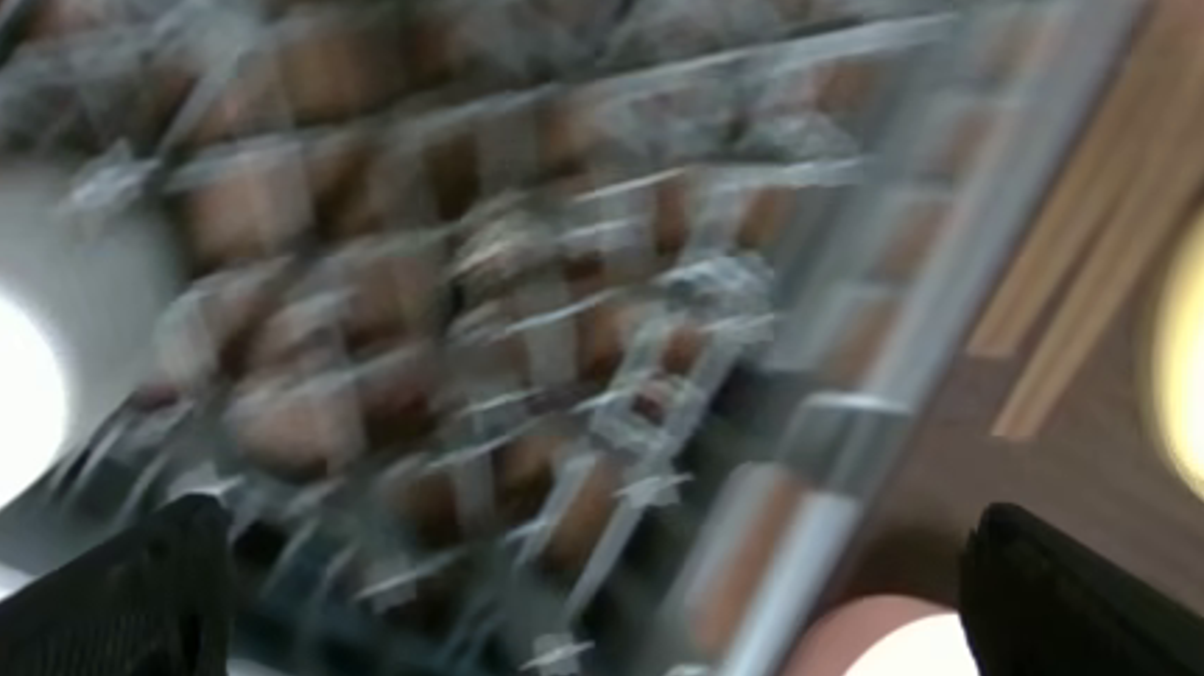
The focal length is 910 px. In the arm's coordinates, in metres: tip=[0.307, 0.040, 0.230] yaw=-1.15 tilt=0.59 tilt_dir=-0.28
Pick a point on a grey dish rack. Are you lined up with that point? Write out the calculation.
Grey dish rack: pixel (448, 632)
Going straight down, the gripper lands at: (328, 311)
Error right in the image ≈ 0.042 m
Error up in the image ≈ -0.117 m
Image right, in the arm's axes = (cos(yaw), sin(yaw)) = (cos(-1.15), sin(-1.15)) = (0.408, -0.913)
Image up, in the arm's axes = (-sin(yaw), cos(yaw)) = (0.913, 0.408)
Move = error right · image right + error up · image up = 0.042 · (0.408, -0.913) + (-0.117) · (0.913, 0.408) = (-0.090, -0.086) m
Goal = tip + move = (0.307, 0.040) + (-0.090, -0.086) = (0.217, -0.046) m
Length of the move = √((-0.090)² + (-0.086)²) = 0.124 m
Lined up (within 0.02 m)? 0.124 ≥ 0.02, so no
